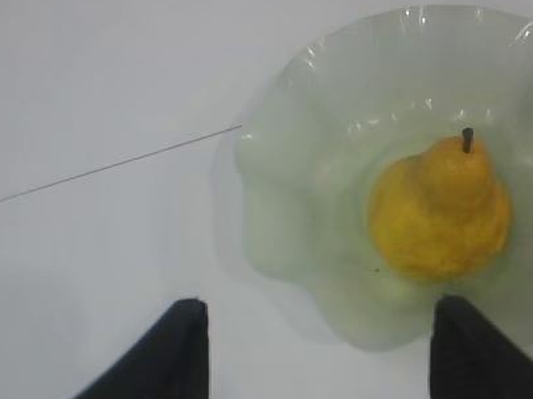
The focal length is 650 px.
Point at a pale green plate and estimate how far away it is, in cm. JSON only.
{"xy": [398, 81], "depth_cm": 42.0}
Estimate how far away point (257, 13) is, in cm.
51.1
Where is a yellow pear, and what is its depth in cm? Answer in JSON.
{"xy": [439, 213], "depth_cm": 31.9}
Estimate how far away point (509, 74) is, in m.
0.40
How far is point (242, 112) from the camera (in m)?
0.46
